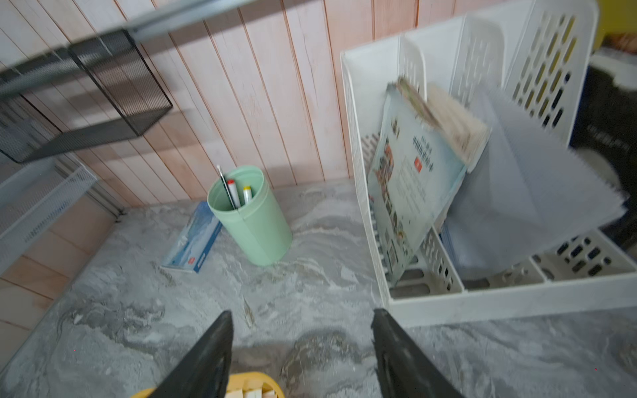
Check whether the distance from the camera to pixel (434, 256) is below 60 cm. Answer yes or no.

Yes

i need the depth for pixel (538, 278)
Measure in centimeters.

24.6 cm

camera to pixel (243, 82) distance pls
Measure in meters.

0.446 m

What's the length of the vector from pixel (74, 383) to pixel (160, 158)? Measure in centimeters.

45.8 cm

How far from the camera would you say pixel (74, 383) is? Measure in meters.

0.406 m

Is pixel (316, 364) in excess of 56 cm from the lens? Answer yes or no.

No

